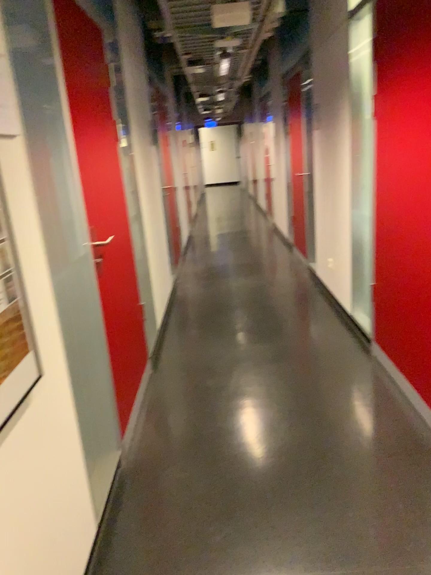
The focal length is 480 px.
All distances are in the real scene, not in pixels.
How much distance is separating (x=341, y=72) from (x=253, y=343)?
2.11m

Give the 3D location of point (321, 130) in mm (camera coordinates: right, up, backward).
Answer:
(951, 1347, -4258)

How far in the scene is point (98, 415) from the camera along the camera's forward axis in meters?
1.98

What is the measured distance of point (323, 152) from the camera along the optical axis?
4238 mm

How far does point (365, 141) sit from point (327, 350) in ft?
4.63

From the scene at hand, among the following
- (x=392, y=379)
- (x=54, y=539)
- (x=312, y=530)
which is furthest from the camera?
(x=392, y=379)

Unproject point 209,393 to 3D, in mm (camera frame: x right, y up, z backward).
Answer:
(-34, -671, -2859)

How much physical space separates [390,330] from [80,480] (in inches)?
80.7

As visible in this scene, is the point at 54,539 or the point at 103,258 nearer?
the point at 54,539

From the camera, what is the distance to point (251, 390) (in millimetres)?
2842

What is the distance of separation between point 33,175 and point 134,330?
151 cm

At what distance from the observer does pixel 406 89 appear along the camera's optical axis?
2.37 meters

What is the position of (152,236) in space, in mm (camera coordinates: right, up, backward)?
(-507, 371, -3904)

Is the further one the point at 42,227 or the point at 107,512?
the point at 107,512

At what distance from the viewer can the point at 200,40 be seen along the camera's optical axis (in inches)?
177

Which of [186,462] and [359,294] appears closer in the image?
[186,462]

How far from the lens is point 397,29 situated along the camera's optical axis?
2371mm

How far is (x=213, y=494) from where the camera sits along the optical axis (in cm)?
201

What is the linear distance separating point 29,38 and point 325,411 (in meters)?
2.15

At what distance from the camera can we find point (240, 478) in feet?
6.87

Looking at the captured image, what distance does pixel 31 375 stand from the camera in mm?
1220

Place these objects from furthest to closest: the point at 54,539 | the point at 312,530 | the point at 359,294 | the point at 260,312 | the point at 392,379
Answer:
the point at 260,312
the point at 359,294
the point at 392,379
the point at 312,530
the point at 54,539

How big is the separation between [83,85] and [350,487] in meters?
2.01
